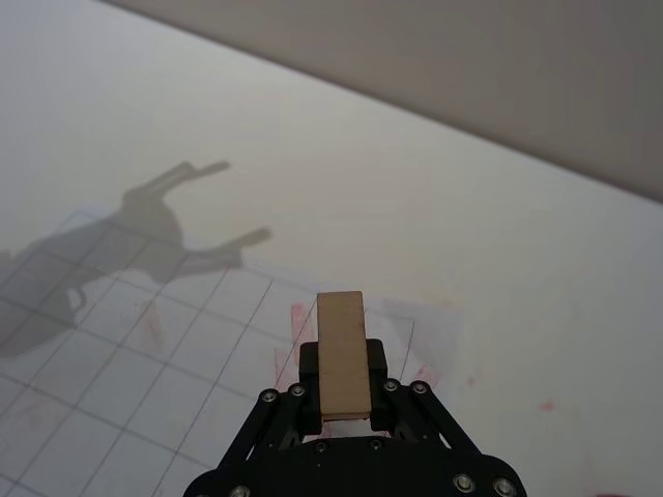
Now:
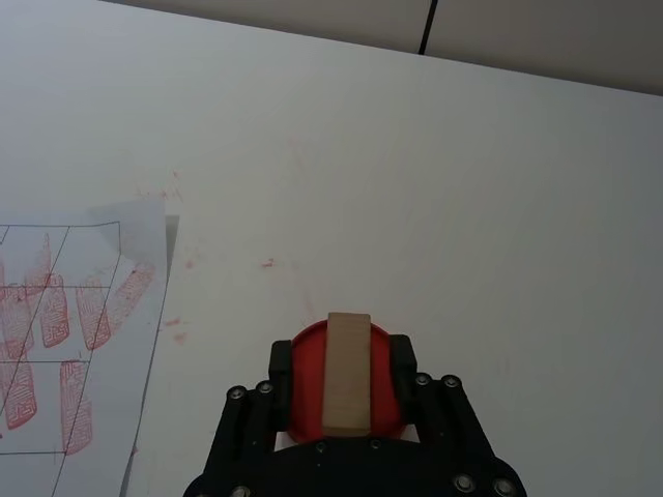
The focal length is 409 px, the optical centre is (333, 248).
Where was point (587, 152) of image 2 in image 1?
out of view
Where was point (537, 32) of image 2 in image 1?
out of view
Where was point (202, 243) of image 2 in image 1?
[483, 364]
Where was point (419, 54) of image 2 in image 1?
out of view
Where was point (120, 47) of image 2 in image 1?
[420, 153]
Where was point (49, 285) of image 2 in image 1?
hidden
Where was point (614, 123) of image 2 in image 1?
out of view
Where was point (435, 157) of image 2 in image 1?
out of view
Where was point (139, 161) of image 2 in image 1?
[431, 264]
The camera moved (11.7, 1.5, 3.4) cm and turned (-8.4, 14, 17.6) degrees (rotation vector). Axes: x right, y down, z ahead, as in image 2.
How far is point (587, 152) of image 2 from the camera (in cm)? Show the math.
In image 1: out of view, so can't triangulate
Estimated depth ≈ 30.1 cm
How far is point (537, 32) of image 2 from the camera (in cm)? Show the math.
In image 1: out of view, so can't triangulate
Estimated depth ≈ 33.1 cm
